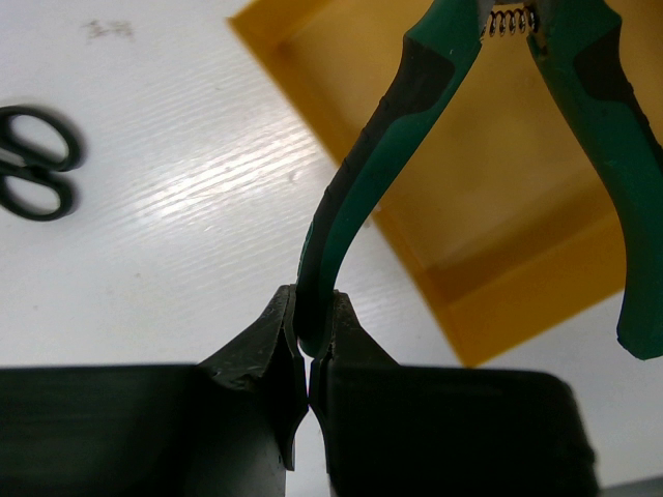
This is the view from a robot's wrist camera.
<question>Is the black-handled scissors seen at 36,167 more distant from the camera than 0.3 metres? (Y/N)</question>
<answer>N.</answer>
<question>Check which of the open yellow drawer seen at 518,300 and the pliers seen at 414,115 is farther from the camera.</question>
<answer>The farther one is the open yellow drawer.</answer>
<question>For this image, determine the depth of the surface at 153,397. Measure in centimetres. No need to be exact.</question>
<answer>Around 4 centimetres.</answer>
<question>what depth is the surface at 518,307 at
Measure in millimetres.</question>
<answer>Close to 207 millimetres.</answer>
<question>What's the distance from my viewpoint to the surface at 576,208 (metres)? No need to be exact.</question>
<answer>About 0.22 metres from the camera.</answer>
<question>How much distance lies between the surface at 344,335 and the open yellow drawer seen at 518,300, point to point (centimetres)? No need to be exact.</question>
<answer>It comes to 14 centimetres.</answer>
